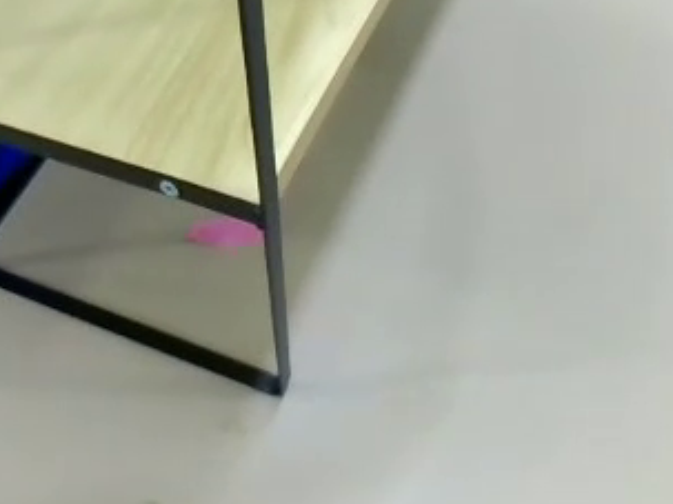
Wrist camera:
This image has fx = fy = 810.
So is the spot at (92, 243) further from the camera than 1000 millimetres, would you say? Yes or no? No.
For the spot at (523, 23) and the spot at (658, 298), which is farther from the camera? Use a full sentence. Ranking the spot at (523, 23) and the spot at (658, 298) by depth, the farther comes out as the spot at (523, 23).
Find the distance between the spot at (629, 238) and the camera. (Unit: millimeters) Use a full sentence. Measured from the camera, the spot at (629, 238) is 465 millimetres away.
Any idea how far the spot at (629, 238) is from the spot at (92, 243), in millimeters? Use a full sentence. As the crow flies, the spot at (629, 238) to the spot at (92, 243) is 319 millimetres.
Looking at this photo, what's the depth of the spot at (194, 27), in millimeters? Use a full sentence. The spot at (194, 27) lies at roughly 321 millimetres from the camera.
